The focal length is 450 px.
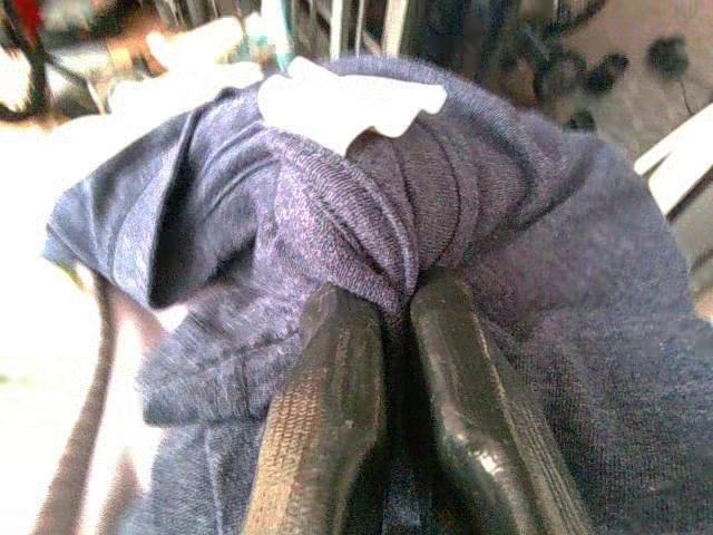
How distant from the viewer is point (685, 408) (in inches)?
3.24

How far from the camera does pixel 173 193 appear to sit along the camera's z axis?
0.461 ft

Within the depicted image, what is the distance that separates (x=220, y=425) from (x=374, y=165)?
6.1 cm

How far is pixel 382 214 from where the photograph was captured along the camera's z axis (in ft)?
0.267

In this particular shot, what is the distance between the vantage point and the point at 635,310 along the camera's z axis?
4.19 inches

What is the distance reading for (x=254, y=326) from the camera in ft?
0.339

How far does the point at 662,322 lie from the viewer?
0.337ft

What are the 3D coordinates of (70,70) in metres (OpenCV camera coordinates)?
(-0.730, -0.488, 1.150)

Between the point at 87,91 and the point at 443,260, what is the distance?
128.3cm

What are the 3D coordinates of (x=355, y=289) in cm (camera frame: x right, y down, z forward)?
(0.0, 0.5, 8.1)

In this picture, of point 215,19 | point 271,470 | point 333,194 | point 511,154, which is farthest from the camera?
point 215,19

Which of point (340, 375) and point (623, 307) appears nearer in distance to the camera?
point (340, 375)

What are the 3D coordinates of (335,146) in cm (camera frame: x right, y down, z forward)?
(-0.4, -2.3, 9.1)

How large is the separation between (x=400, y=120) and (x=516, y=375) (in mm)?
59

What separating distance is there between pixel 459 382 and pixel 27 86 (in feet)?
4.481

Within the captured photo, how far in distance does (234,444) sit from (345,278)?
4.1 cm

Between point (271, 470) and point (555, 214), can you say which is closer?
point (271, 470)

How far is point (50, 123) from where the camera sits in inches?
42.03

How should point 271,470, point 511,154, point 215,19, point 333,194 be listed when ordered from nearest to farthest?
point 271,470 → point 333,194 → point 511,154 → point 215,19

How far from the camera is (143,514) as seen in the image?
89 mm

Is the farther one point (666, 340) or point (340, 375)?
point (666, 340)

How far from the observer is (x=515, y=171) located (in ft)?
0.370

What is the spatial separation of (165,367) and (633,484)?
9.7 cm
